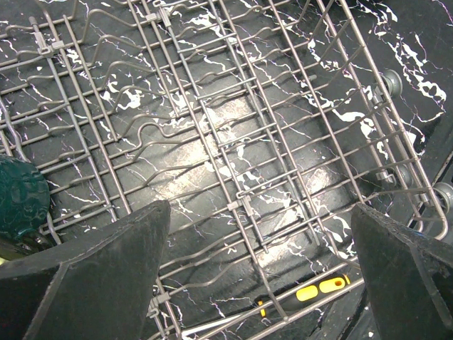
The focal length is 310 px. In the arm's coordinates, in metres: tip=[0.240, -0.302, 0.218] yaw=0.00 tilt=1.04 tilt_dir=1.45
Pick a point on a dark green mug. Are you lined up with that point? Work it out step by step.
Dark green mug: pixel (8, 190)
Spot straight below the gripper: (226, 214)
Offset right in the picture ≈ -0.177 m
Offset up in the picture ≈ 0.016 m
Picture right, in the arm's axes = (cos(yaw), sin(yaw)) = (cos(0.00), sin(0.00)) = (1.000, 0.000)
Picture up, in the arm's axes = (-sin(yaw), cos(yaw)) = (0.000, 1.000)
Move = offset right * picture right + offset up * picture up = -0.177 * (1.000, 0.000) + 0.016 * (0.000, 1.000) = (-0.177, 0.016) m
Goal = tip + move = (0.240, -0.302) + (-0.177, 0.016) = (0.063, -0.286) m
Length of the move = sqrt((-0.177)^2 + 0.016^2) = 0.178 m
Lined up (within 0.02 m)? 0.178 >= 0.02, so no
